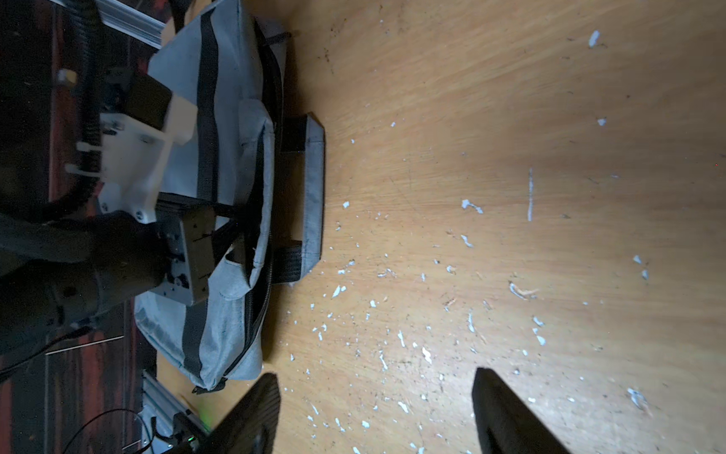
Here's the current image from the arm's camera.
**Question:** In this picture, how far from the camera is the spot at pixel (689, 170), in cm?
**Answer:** I'd say 13.6 centimetres.

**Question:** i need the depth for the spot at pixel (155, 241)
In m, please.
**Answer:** It's roughly 0.200 metres from the lens.

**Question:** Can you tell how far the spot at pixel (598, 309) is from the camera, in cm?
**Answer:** 15.6 centimetres from the camera.

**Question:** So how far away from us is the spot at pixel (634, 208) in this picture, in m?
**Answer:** It's roughly 0.148 metres from the lens.

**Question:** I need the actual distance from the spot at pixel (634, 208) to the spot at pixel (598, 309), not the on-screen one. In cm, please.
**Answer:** Somewhere around 5.4 centimetres.

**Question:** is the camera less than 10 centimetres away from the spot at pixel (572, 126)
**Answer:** No.

